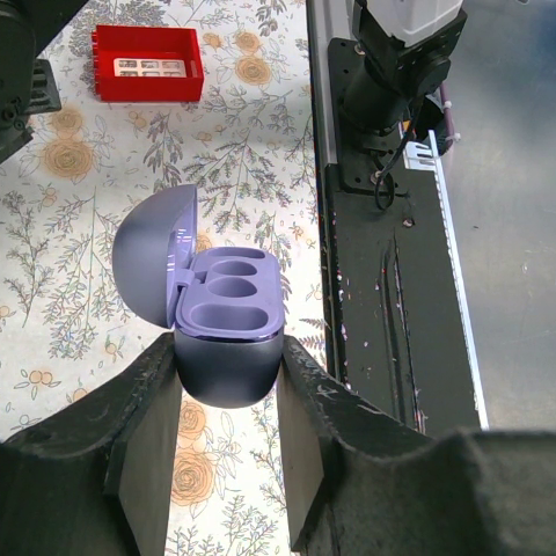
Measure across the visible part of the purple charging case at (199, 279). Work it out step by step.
Real span ~ 5.6 cm
Opposite edges: (144, 200), (273, 384)
Span in the image = sqrt((273 - 144)**2 + (384 - 200)**2) = 225 px
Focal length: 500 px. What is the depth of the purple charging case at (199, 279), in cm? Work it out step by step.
Distance = focal length * real span / span in the image = 500 * 5.6 / 225 = 12.4 cm
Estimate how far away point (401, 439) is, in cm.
7.3
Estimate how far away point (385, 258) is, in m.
0.47
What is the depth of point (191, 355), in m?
0.12
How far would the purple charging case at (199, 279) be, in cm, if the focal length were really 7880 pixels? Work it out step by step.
Distance = focal length * real span / span in the image = 7880 * 5.6 / 225 = 196.1 cm
